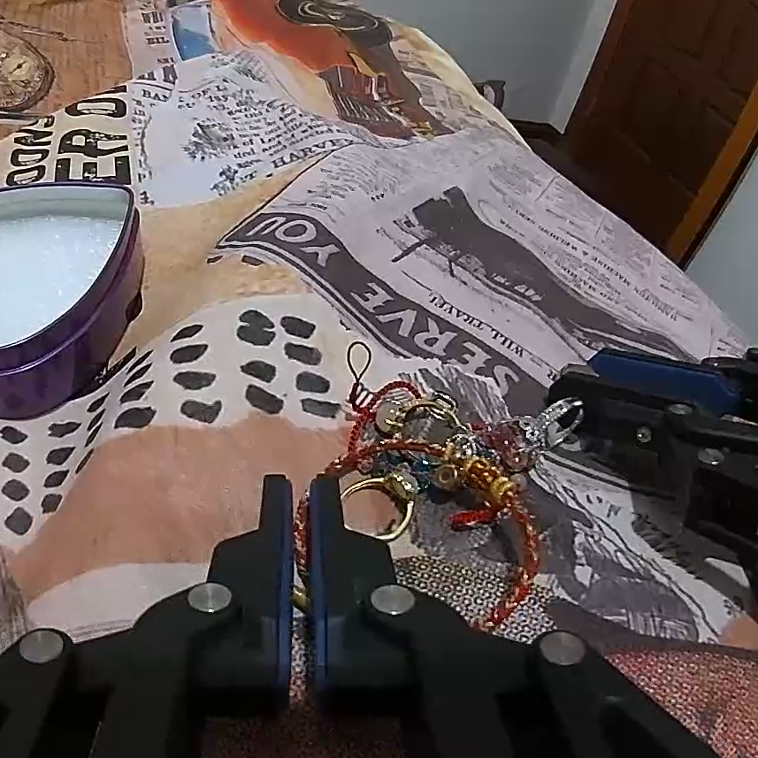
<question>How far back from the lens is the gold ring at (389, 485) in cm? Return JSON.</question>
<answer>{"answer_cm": 13.5}</answer>
